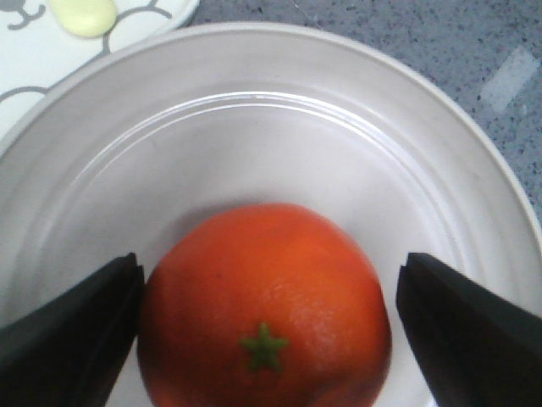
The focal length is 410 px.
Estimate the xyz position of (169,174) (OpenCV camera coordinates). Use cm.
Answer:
(-3.9, -0.4, 15.9)

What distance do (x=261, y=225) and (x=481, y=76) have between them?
0.15 metres

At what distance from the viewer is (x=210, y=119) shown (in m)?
0.17

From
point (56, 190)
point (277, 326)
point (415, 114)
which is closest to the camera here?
point (277, 326)

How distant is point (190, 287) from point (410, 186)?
0.348 ft

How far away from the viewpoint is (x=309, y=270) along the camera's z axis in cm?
9.7

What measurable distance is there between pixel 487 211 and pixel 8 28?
0.638 ft

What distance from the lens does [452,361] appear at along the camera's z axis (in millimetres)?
85

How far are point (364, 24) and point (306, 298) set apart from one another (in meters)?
0.14

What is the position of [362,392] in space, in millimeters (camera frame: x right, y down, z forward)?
(21, 48, 97)

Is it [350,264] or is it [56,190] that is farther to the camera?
[56,190]

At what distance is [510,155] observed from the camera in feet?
0.62

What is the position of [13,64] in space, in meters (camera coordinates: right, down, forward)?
(-0.096, -0.045, 0.156)

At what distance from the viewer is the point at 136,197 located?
15.5 cm

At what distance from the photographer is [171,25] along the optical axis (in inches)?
6.48

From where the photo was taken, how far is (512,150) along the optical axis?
7.46 inches

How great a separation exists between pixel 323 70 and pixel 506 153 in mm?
95

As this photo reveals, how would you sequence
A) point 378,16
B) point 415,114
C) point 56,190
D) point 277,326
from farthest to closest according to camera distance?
point 378,16
point 415,114
point 56,190
point 277,326

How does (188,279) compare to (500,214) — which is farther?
(500,214)

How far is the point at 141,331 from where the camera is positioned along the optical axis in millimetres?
103

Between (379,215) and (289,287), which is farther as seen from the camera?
(379,215)

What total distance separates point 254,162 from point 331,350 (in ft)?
0.29

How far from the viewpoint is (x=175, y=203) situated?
0.16 metres
